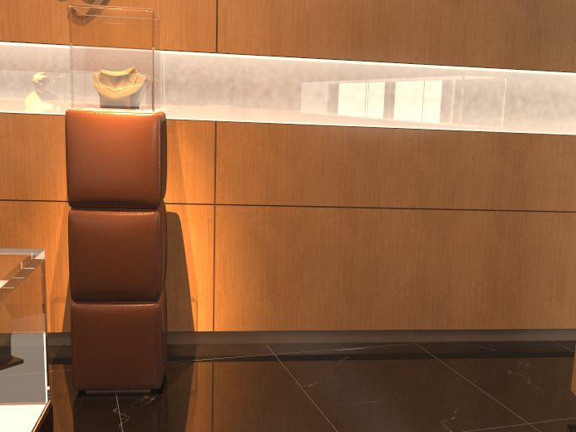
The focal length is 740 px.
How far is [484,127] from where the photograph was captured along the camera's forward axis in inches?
187

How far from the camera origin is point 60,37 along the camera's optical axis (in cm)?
442

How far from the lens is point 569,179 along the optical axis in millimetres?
4869

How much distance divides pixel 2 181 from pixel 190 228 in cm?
113

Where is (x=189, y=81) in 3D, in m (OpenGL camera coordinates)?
(-0.59, 0.81, -4.54)

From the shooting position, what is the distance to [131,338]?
3.90 metres

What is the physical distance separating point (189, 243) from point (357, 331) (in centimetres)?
127

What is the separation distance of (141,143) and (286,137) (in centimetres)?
115

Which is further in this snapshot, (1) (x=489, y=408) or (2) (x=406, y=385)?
(2) (x=406, y=385)

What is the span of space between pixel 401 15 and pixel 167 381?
2.62 metres

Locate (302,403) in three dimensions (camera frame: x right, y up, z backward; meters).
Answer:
(0.08, -1.01, -3.92)

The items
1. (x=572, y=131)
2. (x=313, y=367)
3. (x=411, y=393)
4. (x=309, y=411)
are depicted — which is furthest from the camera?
(x=572, y=131)

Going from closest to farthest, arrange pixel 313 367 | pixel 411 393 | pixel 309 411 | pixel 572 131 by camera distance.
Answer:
pixel 309 411
pixel 411 393
pixel 313 367
pixel 572 131

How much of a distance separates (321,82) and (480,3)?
1125 millimetres

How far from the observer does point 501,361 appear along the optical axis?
464 cm

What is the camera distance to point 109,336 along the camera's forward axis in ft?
12.8

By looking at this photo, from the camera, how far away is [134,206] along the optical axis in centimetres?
382

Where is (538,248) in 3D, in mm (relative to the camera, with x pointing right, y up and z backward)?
(1704, -222, -4924)

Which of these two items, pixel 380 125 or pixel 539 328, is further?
pixel 539 328

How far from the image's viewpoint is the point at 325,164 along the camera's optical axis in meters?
4.69

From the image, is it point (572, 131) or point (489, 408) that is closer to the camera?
point (489, 408)

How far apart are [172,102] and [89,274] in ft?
4.13

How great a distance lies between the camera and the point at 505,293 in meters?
4.95
